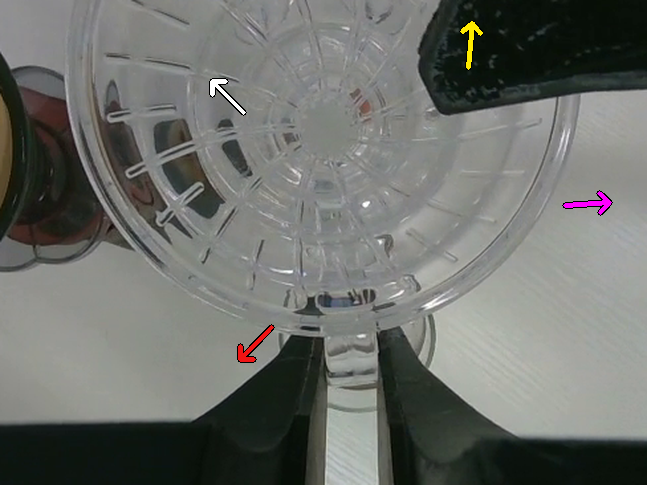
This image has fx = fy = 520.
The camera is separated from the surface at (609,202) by 347 mm.
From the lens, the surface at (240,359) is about 380 mm away.
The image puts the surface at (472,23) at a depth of 82 mm.
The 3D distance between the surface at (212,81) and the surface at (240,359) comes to 276 mm.
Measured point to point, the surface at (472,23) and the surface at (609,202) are 316 mm apart.
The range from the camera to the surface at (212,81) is 137 mm.
